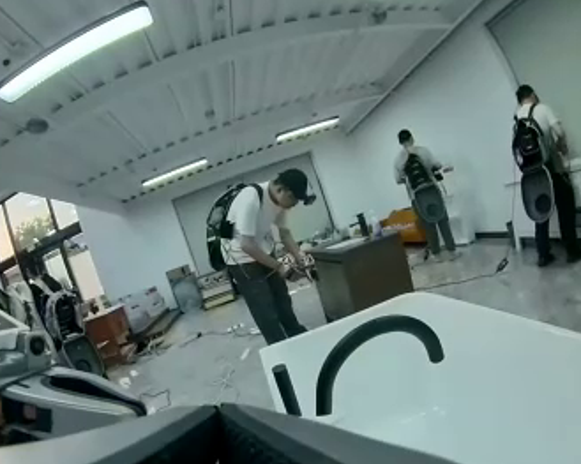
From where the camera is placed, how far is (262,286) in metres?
1.95

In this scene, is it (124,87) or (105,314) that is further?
(105,314)

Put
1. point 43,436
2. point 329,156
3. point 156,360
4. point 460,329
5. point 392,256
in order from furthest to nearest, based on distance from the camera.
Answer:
point 329,156
point 156,360
point 392,256
point 460,329
point 43,436

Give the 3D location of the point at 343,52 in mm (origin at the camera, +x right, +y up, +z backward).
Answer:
(781, 2393, -3393)

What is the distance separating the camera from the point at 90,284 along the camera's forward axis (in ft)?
13.18

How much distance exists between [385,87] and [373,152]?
4.303 feet

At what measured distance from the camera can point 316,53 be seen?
3.25 meters

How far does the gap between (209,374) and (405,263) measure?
5.916ft

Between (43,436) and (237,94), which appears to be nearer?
(43,436)

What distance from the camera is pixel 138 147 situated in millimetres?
3621

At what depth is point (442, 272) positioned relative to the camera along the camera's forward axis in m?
2.99

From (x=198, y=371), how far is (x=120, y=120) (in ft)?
10.02

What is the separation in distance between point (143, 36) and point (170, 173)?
2.72 m

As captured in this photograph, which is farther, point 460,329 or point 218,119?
point 218,119

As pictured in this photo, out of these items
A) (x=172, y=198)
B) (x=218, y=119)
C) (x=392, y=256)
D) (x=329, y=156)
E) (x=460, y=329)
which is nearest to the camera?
(x=460, y=329)

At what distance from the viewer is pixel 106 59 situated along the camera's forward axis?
181.9 centimetres

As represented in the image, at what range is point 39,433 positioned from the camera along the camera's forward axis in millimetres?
95

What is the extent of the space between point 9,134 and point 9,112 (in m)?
0.39

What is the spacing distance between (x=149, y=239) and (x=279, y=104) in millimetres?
3229

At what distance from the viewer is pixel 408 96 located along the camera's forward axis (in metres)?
4.33

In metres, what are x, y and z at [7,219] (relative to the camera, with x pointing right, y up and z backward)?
(-5.560, 0.522, -3.564)

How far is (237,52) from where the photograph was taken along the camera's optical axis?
92.60 inches

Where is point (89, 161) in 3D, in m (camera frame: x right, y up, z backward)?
(-2.853, 1.160, -3.212)
